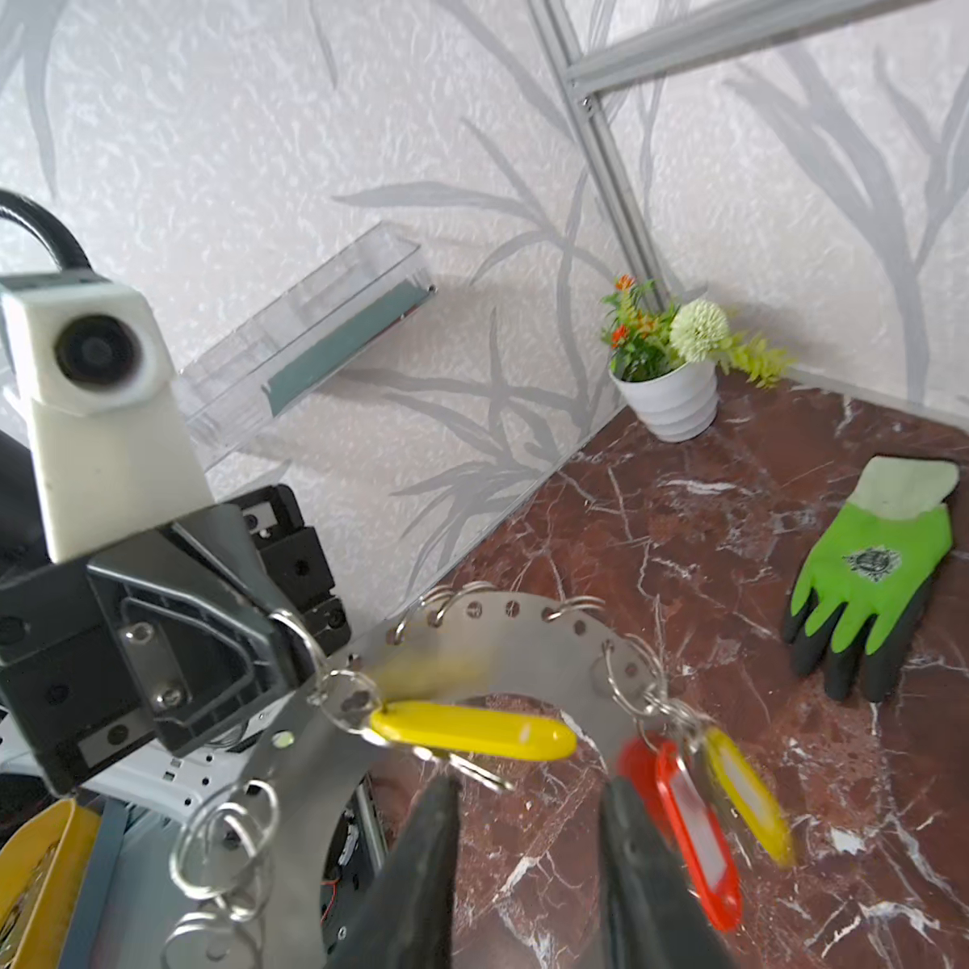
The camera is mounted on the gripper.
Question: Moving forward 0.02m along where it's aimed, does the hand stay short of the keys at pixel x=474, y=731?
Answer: yes

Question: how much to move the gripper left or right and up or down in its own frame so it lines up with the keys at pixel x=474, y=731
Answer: 0.010m left, 0.023m down

